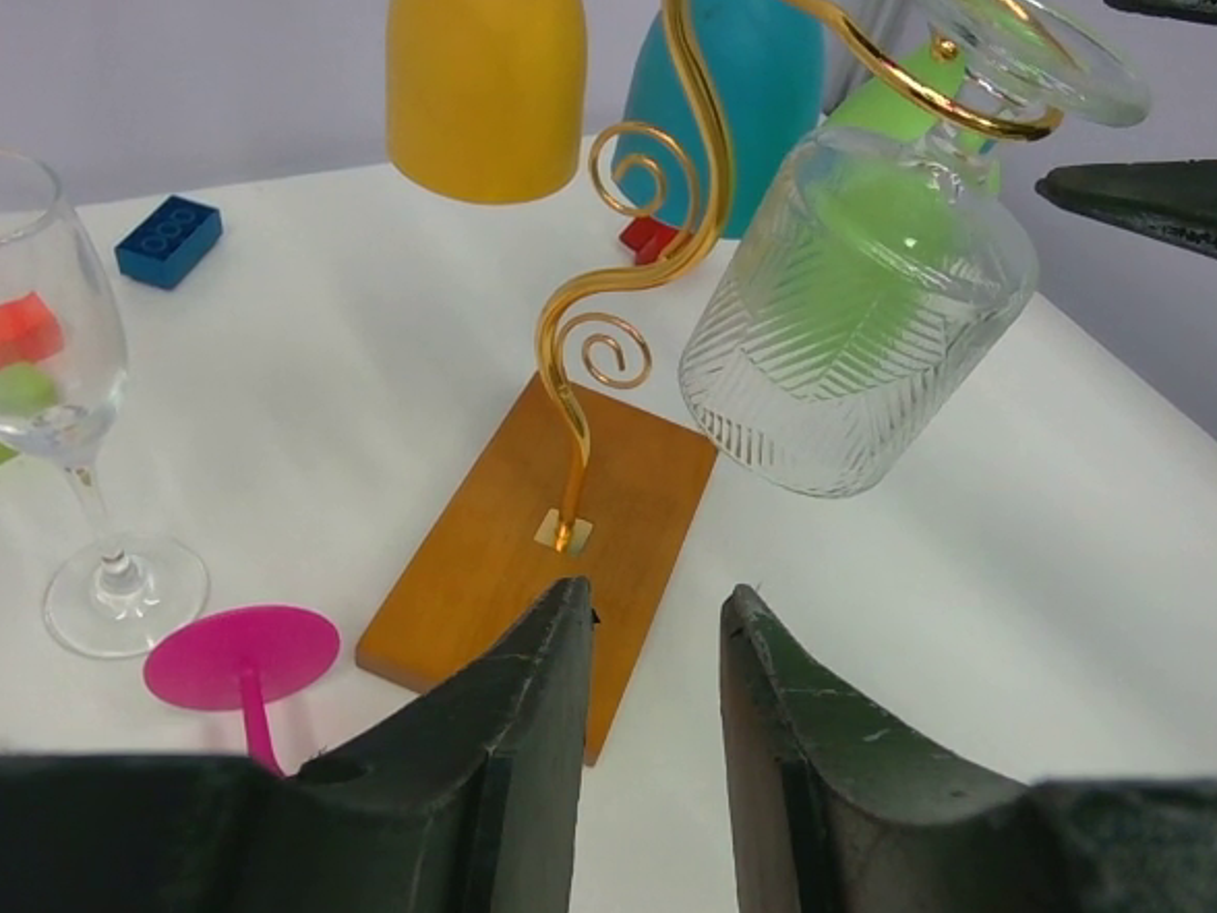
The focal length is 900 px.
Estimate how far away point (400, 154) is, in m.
0.363
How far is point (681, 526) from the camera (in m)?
0.487
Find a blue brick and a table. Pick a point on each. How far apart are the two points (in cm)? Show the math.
Blue brick: at (168, 241), depth ~ 53.9 cm
Table: at (1042, 617), depth ~ 52.9 cm
Difference in the image plane ~ 57.2 cm
Depth difference = 53.9 - 52.9 = 1.0 cm
Straight-line distance = sqrt(difference in the image plane**2 + depth difference**2) = sqrt(57.2**2 + 1.0**2) = 57.2 cm
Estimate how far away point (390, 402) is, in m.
0.523
